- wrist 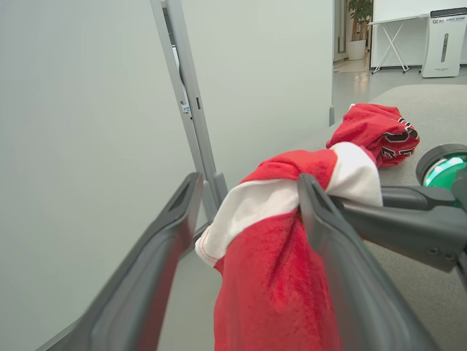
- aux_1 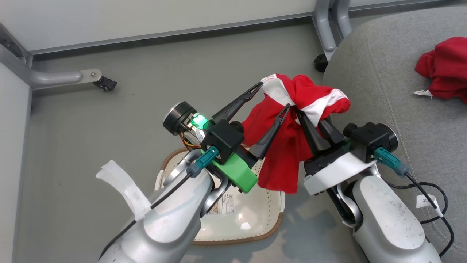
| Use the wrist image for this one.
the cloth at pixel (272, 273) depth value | 110 mm |
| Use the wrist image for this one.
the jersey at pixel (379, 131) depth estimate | 377 mm |
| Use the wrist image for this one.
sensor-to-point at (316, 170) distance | 113 mm |
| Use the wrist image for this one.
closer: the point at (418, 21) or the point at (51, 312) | the point at (51, 312) |
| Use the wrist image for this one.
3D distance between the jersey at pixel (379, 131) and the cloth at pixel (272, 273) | 366 mm |
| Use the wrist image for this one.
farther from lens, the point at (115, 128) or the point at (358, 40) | the point at (358, 40) |
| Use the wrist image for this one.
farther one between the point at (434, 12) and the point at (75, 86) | the point at (434, 12) |
